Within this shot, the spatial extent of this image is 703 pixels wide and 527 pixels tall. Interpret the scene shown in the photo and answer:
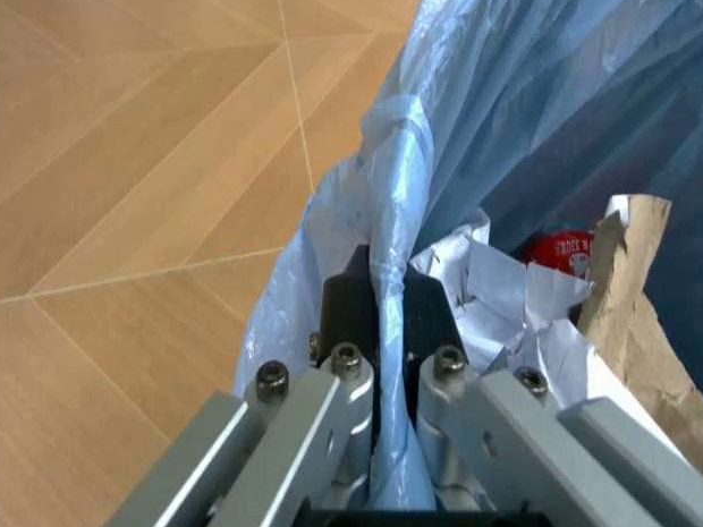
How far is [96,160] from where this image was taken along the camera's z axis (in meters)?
0.601

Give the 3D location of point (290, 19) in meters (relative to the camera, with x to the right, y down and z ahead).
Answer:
(-0.135, -0.407, 0.821)

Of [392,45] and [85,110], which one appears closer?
[85,110]

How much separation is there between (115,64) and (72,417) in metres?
0.527

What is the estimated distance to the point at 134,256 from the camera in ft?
1.736

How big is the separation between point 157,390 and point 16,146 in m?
0.434

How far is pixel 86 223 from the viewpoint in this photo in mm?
547

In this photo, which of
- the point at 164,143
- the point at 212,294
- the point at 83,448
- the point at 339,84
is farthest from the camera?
the point at 339,84

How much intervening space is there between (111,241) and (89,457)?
23.3cm

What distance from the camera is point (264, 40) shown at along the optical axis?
77.9 centimetres

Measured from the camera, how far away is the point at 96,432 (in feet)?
1.390

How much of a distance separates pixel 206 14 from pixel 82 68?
10.25 inches

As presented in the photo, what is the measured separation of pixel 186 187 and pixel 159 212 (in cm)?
5.2

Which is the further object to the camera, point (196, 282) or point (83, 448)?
point (196, 282)

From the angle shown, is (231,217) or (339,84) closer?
(231,217)

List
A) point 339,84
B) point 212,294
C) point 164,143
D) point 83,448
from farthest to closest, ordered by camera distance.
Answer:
point 339,84
point 164,143
point 212,294
point 83,448

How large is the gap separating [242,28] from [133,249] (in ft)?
1.489

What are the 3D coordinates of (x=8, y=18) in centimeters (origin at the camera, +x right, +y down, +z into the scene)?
(-69.4, -37.1, 74.2)

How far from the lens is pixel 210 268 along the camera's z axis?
1.743ft

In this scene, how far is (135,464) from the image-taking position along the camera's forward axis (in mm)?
413

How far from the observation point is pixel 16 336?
0.466 m

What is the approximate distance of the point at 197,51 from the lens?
0.746 meters

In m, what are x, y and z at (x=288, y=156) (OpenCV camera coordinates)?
(-0.109, -0.138, 0.638)
